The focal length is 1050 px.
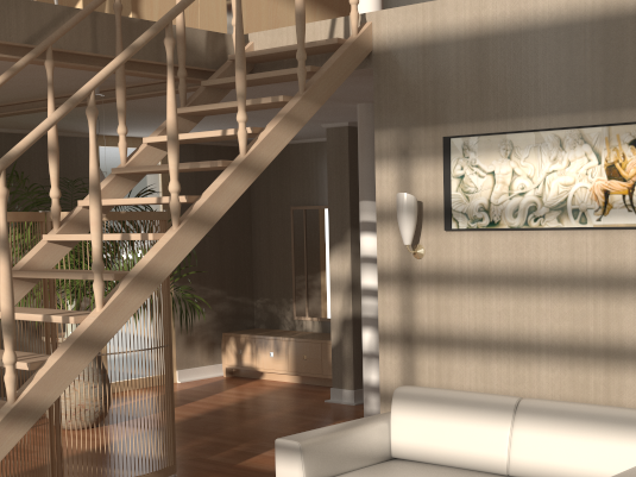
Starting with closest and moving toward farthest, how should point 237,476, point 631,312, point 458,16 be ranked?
point 631,312 < point 458,16 < point 237,476

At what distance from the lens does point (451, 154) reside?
17.9 feet

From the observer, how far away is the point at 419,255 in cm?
561

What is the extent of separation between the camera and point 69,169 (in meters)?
9.78

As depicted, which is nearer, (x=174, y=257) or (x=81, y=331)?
(x=81, y=331)

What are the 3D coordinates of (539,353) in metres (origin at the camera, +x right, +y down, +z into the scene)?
(1.10, 0.57, 5.13)

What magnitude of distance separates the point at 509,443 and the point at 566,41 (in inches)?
75.7

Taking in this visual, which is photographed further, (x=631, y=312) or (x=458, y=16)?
(x=458, y=16)

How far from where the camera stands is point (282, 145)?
17.4 ft

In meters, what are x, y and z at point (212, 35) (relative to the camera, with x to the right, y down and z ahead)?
(-0.62, -1.20, 6.41)

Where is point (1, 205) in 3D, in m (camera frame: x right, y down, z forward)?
(-1.22, -0.12, 4.24)

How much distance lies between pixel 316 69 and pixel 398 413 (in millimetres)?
1843

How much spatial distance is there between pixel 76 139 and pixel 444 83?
5.17 meters

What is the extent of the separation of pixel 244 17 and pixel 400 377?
342cm

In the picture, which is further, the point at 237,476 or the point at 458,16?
the point at 237,476

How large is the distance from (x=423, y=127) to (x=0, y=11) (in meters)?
2.18

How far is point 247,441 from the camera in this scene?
24.9 ft

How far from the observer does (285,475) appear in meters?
4.79

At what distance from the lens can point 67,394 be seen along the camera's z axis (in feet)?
26.7

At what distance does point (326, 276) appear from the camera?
34.9 ft

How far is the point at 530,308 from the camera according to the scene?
5163 mm

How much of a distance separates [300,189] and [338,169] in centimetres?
184

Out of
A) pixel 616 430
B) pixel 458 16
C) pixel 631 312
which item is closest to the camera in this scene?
pixel 616 430
